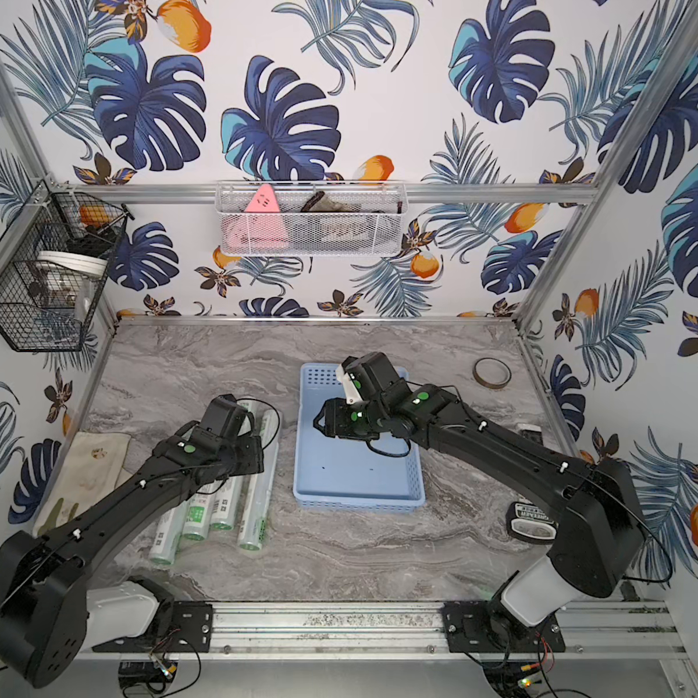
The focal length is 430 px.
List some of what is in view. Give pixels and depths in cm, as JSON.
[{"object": "brown brush in basket", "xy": [318, 202], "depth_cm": 92.3}, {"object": "beige work glove", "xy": [92, 460], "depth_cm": 96.6}, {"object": "pink triangular item", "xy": [264, 199], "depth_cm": 90.0}, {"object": "white bowl in basket", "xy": [85, 263], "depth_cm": 81.6}, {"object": "brown tape ring", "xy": [484, 382], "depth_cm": 110.2}]
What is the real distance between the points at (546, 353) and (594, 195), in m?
0.418
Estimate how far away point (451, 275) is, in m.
1.151
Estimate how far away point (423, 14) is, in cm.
72.1
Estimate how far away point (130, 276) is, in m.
1.168
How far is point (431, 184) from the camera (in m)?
0.962
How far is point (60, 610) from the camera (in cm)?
40.2
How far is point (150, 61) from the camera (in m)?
0.773
